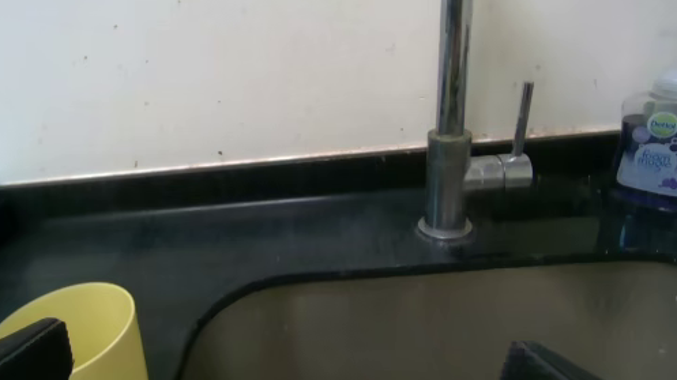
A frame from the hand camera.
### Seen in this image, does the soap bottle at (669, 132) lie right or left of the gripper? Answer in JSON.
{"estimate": "right"}

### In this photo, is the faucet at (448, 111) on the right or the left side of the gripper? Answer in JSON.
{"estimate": "right"}

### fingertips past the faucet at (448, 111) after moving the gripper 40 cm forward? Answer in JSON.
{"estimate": true}

